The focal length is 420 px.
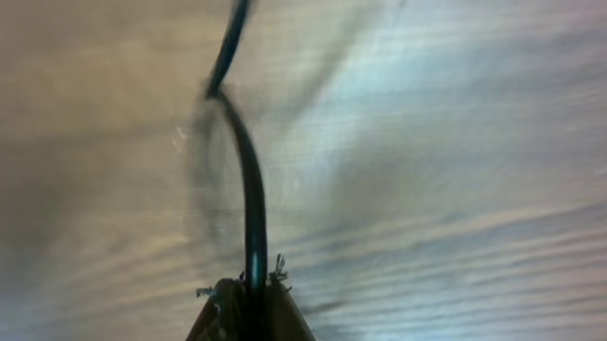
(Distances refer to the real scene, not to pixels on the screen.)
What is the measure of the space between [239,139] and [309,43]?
0.289 ft

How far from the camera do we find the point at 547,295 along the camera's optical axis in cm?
29.1

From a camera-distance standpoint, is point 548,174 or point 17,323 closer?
point 548,174

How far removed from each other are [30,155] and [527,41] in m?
0.396

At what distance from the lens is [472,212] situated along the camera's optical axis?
0.962 feet

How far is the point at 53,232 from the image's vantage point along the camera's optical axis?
0.349 metres

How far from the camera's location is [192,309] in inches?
13.15

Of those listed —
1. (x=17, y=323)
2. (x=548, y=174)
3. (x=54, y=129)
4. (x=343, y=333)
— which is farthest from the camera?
(x=17, y=323)

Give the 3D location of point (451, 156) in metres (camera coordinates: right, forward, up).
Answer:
(0.099, 0.292, 0.010)

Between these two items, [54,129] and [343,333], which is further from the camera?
[54,129]

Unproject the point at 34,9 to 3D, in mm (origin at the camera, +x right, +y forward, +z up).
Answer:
(-233, 332, 139)

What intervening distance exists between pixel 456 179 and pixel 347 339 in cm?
13.9

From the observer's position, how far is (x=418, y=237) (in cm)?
30.1

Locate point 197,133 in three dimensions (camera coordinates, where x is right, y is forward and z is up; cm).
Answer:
(-8.3, 31.9, 2.9)

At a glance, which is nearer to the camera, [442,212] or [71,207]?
[442,212]

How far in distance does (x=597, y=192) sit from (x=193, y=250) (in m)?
0.279

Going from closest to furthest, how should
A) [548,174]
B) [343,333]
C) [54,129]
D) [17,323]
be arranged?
[548,174] → [343,333] → [54,129] → [17,323]

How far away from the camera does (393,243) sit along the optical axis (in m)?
0.303

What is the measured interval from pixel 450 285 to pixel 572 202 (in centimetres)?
9.3

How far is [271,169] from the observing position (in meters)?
0.312

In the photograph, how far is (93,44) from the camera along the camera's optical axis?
326 millimetres

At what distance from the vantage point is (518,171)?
28.6 cm

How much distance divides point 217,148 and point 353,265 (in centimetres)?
13.3
